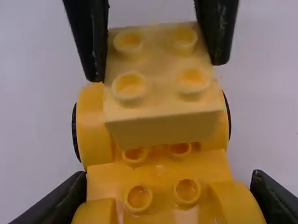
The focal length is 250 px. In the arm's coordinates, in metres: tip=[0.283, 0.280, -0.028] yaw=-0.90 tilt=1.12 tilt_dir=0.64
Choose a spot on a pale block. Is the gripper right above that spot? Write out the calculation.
Pale block: at (159, 82)
Spot straight below the gripper: (171, 185)
Error right in the image ~ -0.005 m
Error up in the image ~ 0.016 m
Image right, in the arm's axes = (cos(yaw), sin(yaw)) = (cos(-0.90), sin(-0.90)) = (0.622, -0.783)
Image up, in the arm's axes = (-sin(yaw), cos(yaw)) = (0.783, 0.622)
Move = error right * image right + error up * image up = -0.005 * (0.622, -0.783) + 0.016 * (0.783, 0.622) = (0.009, 0.014) m
Target = tip + move = (0.283, 0.280) + (0.009, 0.014) = (0.292, 0.294) m
Length of the move = sqrt(0.009**2 + 0.014**2) = 0.017 m
Lined up (within 0.02 m)? 0.017 < 0.02, so yes
